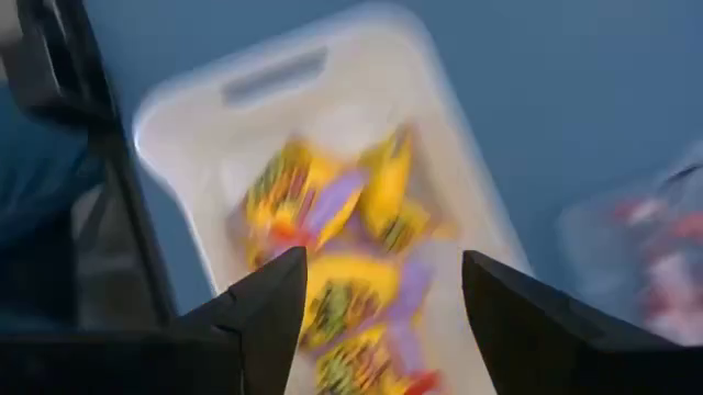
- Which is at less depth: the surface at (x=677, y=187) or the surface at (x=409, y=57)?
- The surface at (x=409, y=57).
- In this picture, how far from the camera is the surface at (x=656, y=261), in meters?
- 0.23 meters.
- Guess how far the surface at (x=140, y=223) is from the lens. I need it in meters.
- 0.23 meters.
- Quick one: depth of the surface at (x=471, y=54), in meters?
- 0.25 meters.
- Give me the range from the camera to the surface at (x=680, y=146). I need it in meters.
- 0.24 meters.
